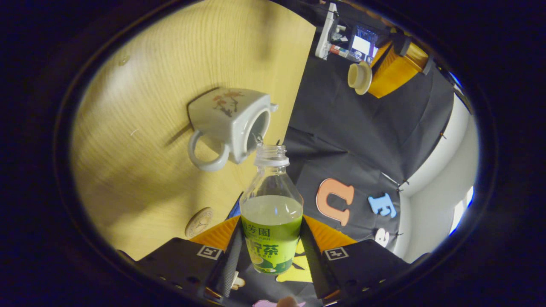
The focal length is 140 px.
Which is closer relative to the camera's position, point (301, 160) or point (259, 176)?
point (259, 176)

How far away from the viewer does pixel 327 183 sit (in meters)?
0.815

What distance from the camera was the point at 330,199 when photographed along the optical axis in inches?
31.02

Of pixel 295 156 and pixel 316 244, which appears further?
pixel 295 156

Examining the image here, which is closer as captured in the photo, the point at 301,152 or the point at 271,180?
the point at 271,180

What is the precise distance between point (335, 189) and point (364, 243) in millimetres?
827

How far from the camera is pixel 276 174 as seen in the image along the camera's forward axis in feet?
0.379

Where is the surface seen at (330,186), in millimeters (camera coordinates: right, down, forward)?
(372, 138, 813)

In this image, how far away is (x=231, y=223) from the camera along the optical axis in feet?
0.382

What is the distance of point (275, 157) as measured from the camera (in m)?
0.114

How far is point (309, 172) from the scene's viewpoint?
0.830 m

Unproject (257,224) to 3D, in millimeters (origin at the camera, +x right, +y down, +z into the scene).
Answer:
(-11, 53, 106)

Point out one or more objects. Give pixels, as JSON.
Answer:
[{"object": "water bottle", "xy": [271, 213]}, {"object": "tabletop", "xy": [141, 178]}, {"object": "coaster", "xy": [198, 222]}, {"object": "teapot lid", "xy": [360, 77]}]

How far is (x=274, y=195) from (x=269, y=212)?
16 mm

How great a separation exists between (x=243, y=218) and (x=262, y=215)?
0.022 meters

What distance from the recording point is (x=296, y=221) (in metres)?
0.110

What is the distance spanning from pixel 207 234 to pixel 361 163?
3.492 ft

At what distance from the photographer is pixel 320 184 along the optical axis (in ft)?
2.666
